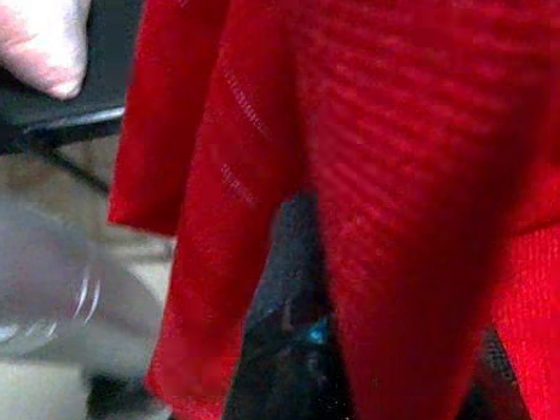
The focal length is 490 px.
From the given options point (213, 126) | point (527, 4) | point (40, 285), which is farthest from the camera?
point (40, 285)

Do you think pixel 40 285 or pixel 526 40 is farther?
pixel 40 285

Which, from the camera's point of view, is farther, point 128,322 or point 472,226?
point 128,322

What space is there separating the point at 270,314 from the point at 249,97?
4.2 cm

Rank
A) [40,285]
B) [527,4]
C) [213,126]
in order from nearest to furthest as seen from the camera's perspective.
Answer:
[527,4] < [213,126] < [40,285]

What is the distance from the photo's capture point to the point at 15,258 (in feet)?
1.15

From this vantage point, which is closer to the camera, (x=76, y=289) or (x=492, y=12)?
(x=492, y=12)

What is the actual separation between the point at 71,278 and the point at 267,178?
1.124 ft

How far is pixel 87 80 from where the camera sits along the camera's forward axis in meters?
0.73

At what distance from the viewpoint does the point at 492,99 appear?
0.181 ft

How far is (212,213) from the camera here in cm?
10.9

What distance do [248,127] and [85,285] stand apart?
0.36m

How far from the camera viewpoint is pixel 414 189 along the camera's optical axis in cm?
6.3

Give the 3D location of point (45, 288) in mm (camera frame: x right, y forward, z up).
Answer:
(-171, 374, -57)

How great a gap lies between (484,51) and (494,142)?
0.01m

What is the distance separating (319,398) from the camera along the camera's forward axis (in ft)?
0.20

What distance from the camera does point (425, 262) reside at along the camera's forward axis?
0.07 m

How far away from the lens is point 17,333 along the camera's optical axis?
369 millimetres

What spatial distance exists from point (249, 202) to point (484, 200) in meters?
0.05

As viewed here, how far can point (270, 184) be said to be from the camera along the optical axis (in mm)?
96

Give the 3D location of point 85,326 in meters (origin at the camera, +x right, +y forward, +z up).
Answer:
(-0.157, 0.414, -0.093)

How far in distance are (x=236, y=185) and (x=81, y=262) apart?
1.121ft

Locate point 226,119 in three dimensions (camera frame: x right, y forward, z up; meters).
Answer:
(-0.010, 0.092, 0.017)
